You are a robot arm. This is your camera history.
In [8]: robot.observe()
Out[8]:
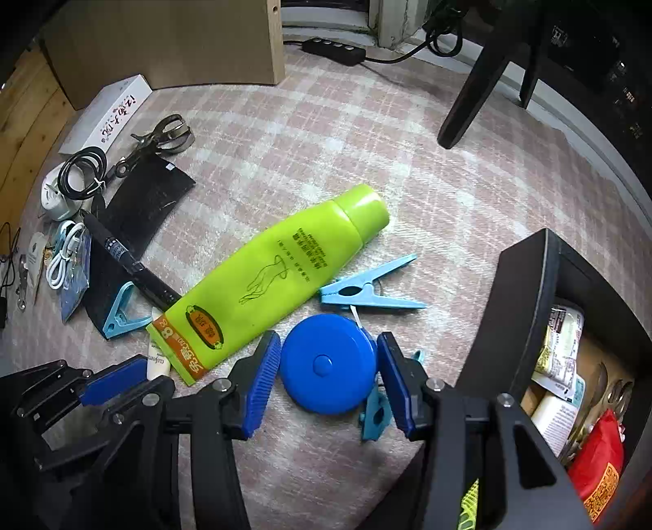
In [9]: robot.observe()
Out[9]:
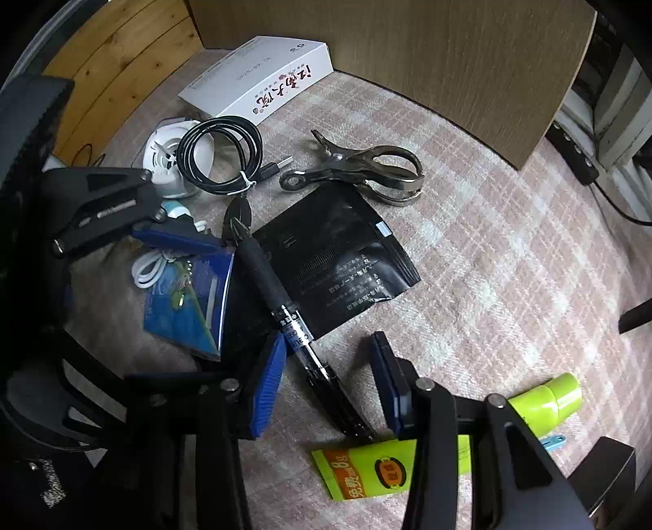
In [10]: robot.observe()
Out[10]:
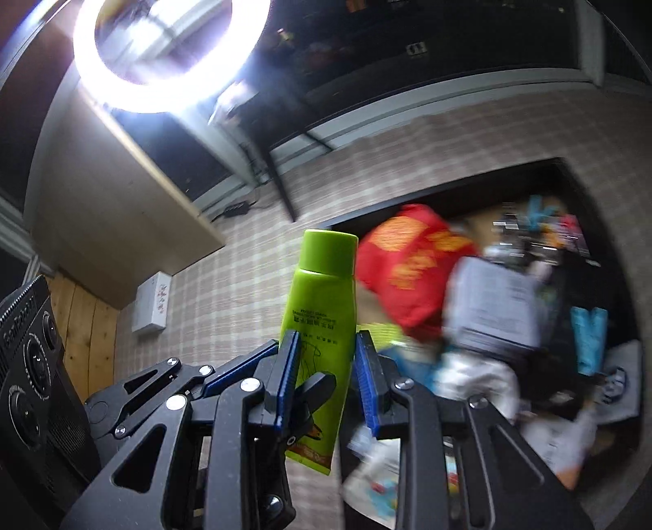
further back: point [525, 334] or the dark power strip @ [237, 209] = the dark power strip @ [237, 209]
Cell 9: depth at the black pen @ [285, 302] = 13 cm
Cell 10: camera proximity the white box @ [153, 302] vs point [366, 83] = point [366, 83]
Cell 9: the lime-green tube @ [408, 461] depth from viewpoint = 9 cm
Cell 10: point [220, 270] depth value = 41 cm
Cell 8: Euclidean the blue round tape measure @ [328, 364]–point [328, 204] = 8 cm
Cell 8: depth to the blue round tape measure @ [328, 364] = 11 cm
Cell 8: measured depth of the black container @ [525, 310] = 9 cm
